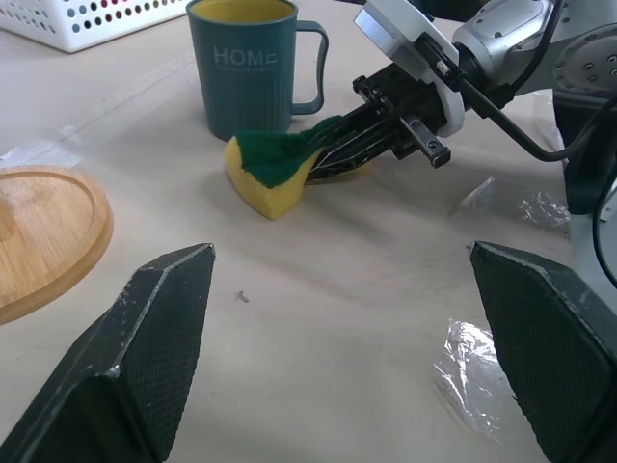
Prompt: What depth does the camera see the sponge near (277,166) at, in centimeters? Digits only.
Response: 26.2

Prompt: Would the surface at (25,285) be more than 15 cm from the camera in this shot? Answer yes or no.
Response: Yes

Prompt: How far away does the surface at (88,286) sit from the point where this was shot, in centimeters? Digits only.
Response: 20.8

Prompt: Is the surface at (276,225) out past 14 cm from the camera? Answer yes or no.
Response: Yes

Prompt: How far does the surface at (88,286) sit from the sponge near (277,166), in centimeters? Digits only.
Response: 13.6

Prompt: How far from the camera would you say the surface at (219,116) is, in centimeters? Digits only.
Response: 30.5

